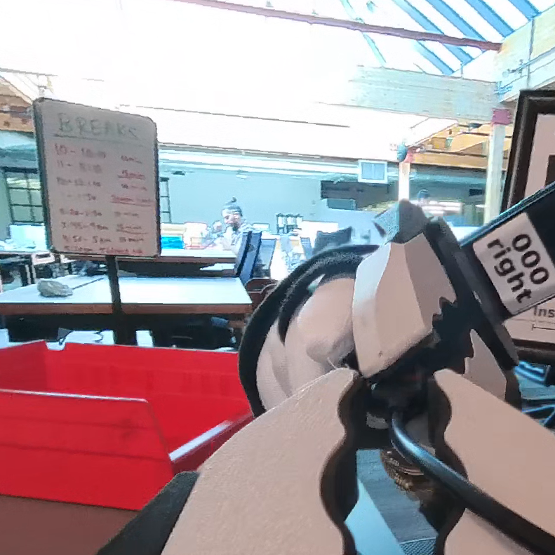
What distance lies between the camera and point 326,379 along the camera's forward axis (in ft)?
0.390

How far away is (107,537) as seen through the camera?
43.5cm

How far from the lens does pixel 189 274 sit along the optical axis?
308.3 cm

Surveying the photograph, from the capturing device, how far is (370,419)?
0.139m

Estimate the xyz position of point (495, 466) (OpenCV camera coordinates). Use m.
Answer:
(0.036, 0.031, 0.084)

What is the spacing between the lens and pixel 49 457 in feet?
1.640

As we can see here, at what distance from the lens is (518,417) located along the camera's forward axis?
9.7 centimetres

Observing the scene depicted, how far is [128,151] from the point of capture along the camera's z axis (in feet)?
5.126

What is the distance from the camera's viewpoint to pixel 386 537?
0.401m

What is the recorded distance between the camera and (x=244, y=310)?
1.809m
